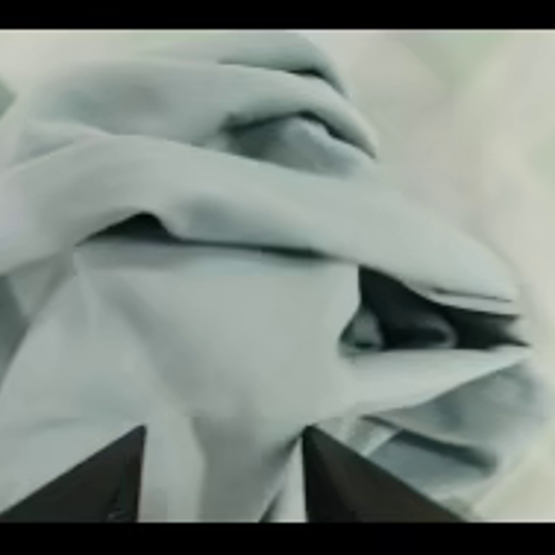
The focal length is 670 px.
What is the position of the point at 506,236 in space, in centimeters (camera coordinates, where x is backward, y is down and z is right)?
(-29.1, -1.7, 9.5)

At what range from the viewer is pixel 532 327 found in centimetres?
29.4

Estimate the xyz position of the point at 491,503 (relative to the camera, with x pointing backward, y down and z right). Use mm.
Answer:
(-300, 99, 94)

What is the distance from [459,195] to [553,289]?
55 mm

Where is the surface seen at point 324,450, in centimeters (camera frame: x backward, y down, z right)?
(-16.9, 4.4, 1.2)

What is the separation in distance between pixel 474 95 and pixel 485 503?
6.85 inches

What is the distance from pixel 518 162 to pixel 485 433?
4.36 inches

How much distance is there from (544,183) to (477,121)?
0.123 feet

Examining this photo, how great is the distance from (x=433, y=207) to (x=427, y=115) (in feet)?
0.122

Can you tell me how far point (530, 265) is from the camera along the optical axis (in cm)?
29.2

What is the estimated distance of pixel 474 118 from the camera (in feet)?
0.944

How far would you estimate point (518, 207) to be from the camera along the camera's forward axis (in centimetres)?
29.0

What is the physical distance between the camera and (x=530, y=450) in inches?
11.72

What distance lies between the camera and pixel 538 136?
0.287m

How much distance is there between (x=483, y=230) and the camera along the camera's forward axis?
0.292 metres

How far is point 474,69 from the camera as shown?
0.938 feet

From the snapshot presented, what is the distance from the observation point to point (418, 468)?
27.5 centimetres

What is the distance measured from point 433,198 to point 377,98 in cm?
4.8
